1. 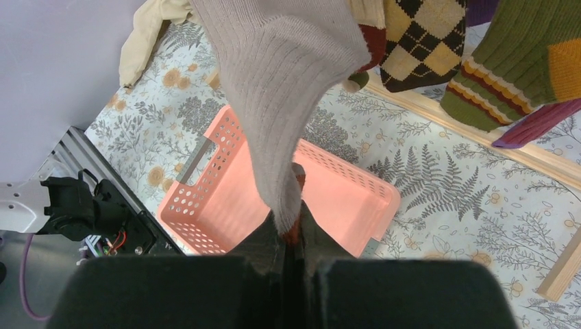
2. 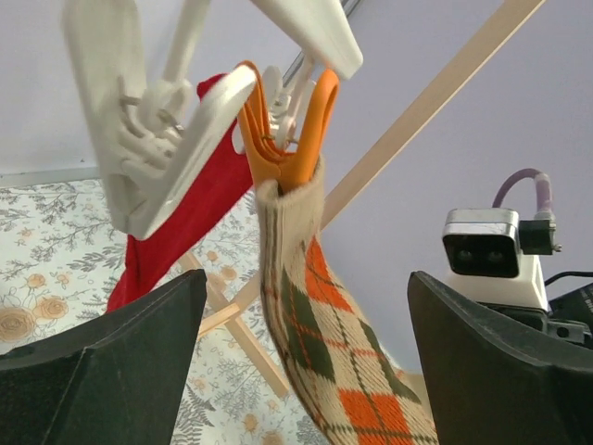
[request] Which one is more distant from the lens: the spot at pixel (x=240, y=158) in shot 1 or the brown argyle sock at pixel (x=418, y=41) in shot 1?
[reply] The more distant is the spot at pixel (x=240, y=158) in shot 1.
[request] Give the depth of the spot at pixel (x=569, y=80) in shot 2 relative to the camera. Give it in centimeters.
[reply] I'd say 59.3 cm.
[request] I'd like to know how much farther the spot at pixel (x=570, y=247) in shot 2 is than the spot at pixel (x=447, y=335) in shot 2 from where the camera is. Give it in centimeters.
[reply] The spot at pixel (x=570, y=247) in shot 2 is 52.9 cm farther back.
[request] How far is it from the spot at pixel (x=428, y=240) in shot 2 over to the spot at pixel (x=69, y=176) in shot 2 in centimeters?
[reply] Straight line: 61.2 cm.
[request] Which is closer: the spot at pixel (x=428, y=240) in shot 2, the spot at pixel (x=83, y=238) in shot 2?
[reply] Pretty sure it's the spot at pixel (x=83, y=238) in shot 2.
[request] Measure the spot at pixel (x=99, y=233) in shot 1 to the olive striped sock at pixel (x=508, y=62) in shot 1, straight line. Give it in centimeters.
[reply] Somewhere around 61.6 cm.
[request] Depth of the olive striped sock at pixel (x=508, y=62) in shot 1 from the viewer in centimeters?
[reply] I'd say 20.9 cm.
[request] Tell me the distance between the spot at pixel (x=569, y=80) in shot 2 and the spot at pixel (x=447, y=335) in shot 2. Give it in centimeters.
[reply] Just about 67.0 cm.
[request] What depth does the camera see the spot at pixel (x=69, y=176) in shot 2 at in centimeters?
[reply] Looks like 59.2 cm.
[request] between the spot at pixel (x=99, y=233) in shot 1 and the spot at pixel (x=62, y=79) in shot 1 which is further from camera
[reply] That would be the spot at pixel (x=62, y=79) in shot 1.
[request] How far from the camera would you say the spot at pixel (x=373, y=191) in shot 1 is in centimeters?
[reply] Roughly 41.0 cm.
